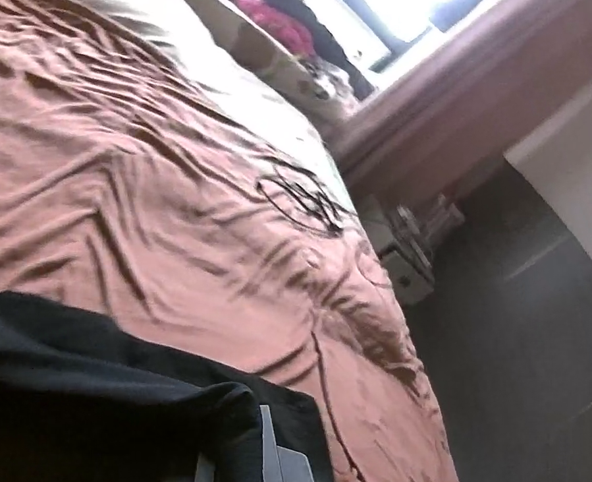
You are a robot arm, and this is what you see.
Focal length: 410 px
[request] Find the distance between the spot at (324, 304) and the camera.
(A) 2.3 feet
(B) 6.9 feet
(C) 4.0 feet
(D) 1.3 feet
[reply] A
[request] How far from the camera would you say the spot at (569, 407) is?
(A) 2.4 feet
(B) 4.0 feet
[reply] B
[request] The spot at (458, 30) from the spot at (227, 397), distance?
(A) 3.4 feet
(B) 6.0 feet
[reply] B
[request] Let me check the distance from the spot at (354, 176) to the spot at (569, 407).
(A) 4.3 feet
(B) 8.5 feet
[reply] A
[request] Range to the spot at (458, 30)?
(A) 4.8 feet
(B) 2.3 feet
(C) 1.1 feet
[reply] A
[request] How far are the spot at (206, 107) and the spot at (488, 165) from each other?
(A) 7.9 feet
(B) 5.4 feet
[reply] B
